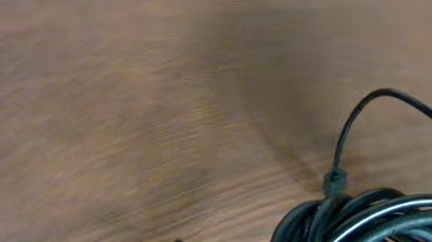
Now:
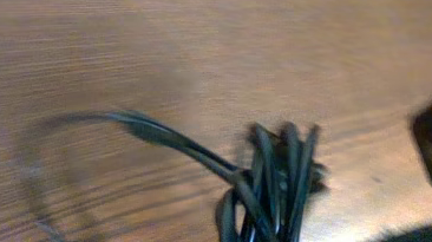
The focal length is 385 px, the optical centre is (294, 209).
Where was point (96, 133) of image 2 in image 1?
[327, 109]
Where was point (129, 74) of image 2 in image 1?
[352, 57]
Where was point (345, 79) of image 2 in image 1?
out of view
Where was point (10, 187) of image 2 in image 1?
[267, 150]
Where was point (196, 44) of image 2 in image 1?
[404, 29]
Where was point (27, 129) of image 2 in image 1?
[279, 102]
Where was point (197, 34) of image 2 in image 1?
[405, 21]
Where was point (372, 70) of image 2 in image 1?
out of view
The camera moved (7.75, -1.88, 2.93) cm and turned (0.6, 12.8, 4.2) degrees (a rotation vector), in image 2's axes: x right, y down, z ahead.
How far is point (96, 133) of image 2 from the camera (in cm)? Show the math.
Same point in image 1: (327, 109)
Lens distortion: small
Without the rotation = (327, 109) rotated by (-0.6, -12.8, -4.2) degrees = (233, 114)
Disparity in x = 233 - 96 = 137 px
Pixels from centre = 233 - 294 = -61 px
Depth = (focal length * move right - pixels from centre * move ahead) / disparity = (385 * 7.75 - (-61) * 2.93) / 137 = (2983.75 - (-178.73)) / 137 = 3162.48 / 137 = 23.1 cm
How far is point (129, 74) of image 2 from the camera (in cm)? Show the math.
Same point in image 1: (352, 57)
Lens distortion: small
Without the rotation = (352, 57) rotated by (-0.6, -12.8, -4.2) degrees = (254, 62)
Disparity in x = 254 - 129 = 125 px
Pixels from centre = 254 - 294 = -40 px
Depth = (focal length * move right - pixels from centre * move ahead) / disparity = (385 * 7.75 - (-40) * 2.93) / 125 = (2983.75 - (-117.2)) / 125 = 3100.95 / 125 = 24.8 cm
